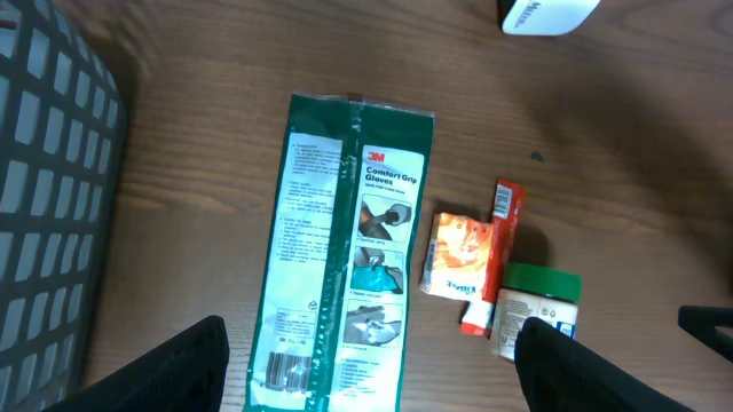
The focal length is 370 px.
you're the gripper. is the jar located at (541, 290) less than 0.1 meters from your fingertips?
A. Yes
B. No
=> B
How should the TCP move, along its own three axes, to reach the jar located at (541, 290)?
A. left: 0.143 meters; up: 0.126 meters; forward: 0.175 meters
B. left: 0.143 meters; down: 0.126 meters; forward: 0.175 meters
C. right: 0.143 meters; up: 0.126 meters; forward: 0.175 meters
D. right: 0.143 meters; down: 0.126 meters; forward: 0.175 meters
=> D
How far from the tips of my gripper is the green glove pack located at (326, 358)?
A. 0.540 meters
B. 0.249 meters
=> B
